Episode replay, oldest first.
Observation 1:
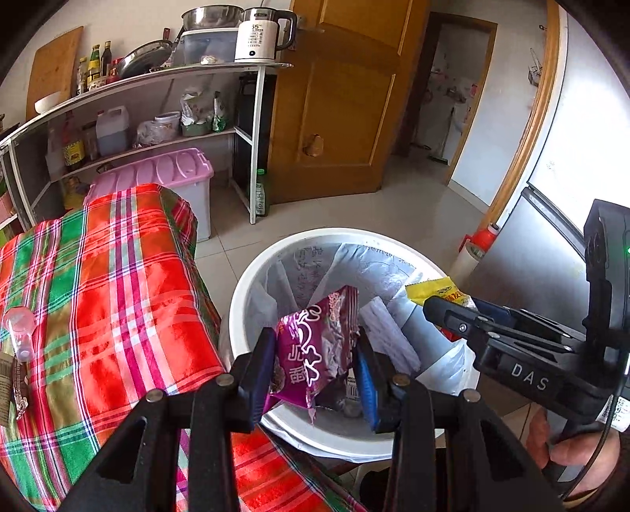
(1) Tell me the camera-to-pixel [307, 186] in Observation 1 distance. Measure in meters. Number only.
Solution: 1.239
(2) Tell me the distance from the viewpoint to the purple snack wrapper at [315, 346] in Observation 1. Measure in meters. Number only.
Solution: 0.094
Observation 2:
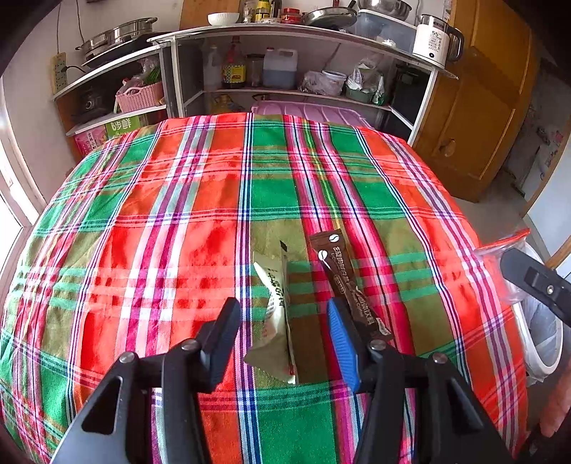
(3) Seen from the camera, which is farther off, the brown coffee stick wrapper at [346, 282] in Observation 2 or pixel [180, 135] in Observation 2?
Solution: pixel [180, 135] in Observation 2
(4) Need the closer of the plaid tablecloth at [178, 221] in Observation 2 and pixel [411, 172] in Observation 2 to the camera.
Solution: plaid tablecloth at [178, 221] in Observation 2
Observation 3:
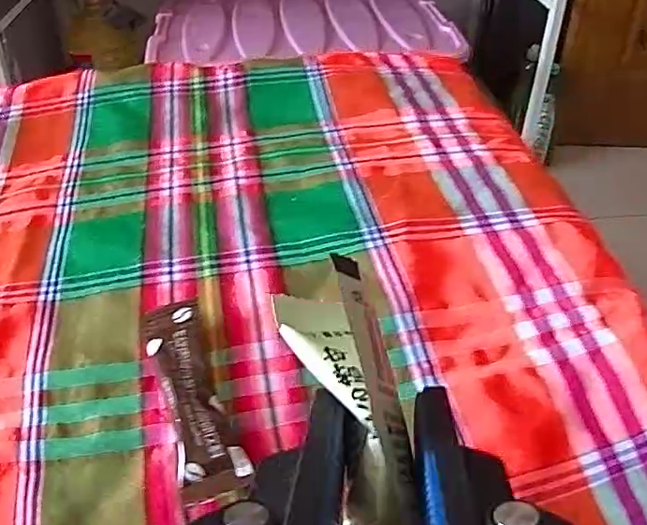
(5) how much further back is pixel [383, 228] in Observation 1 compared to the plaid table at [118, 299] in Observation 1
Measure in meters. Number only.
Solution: 1.089
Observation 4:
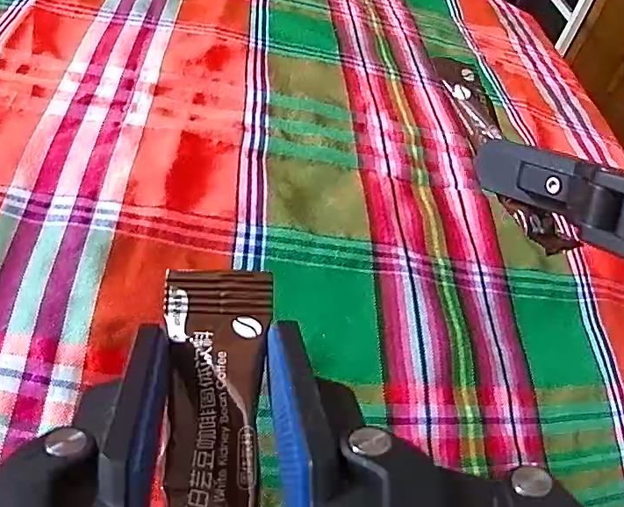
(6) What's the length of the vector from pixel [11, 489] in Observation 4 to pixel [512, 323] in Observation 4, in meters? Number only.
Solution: 0.192
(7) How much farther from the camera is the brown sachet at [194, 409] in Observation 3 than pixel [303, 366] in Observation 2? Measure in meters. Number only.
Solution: 0.086
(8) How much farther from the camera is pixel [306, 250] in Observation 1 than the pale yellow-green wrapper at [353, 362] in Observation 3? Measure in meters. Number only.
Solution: 0.164
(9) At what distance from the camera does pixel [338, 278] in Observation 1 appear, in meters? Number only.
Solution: 0.313
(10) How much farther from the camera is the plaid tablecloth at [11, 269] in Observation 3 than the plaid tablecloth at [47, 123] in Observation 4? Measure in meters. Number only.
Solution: 0.069
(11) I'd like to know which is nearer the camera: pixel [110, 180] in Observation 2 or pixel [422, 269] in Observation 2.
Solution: pixel [422, 269] in Observation 2
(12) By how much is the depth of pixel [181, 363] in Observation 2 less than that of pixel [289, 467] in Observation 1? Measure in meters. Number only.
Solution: 0.053
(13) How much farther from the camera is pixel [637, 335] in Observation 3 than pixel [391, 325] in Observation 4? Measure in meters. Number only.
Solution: 0.043
